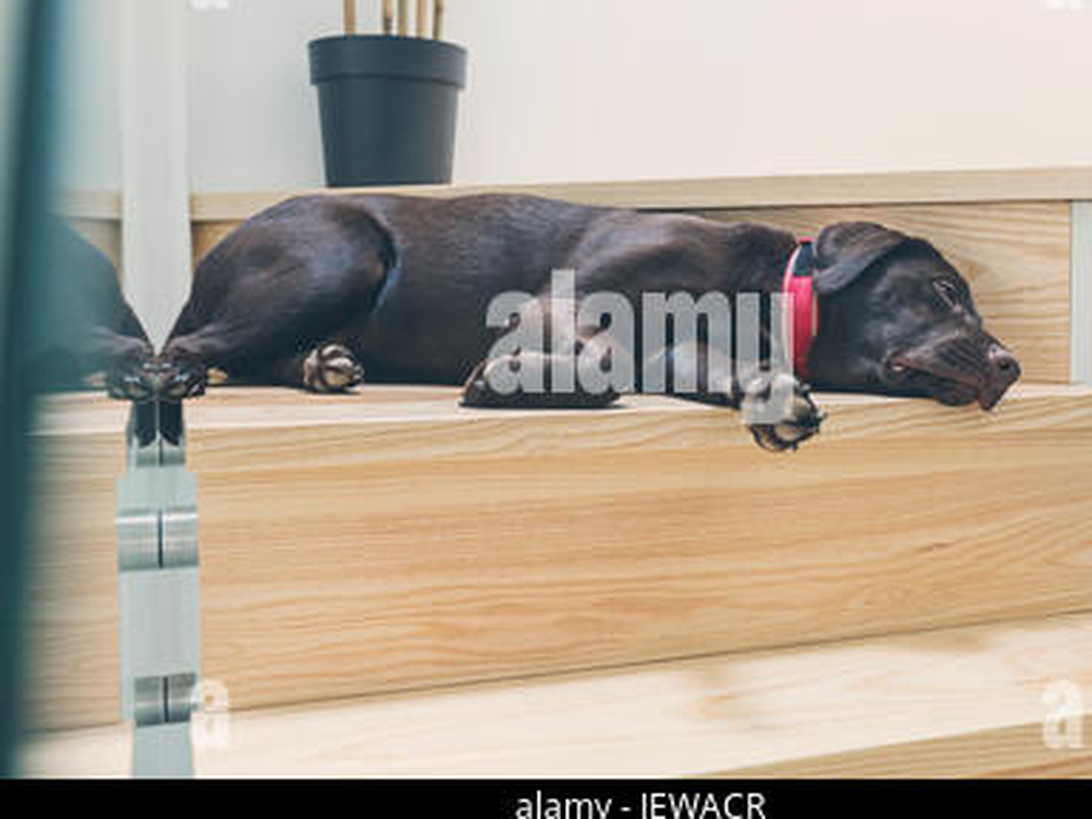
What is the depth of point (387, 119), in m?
1.85
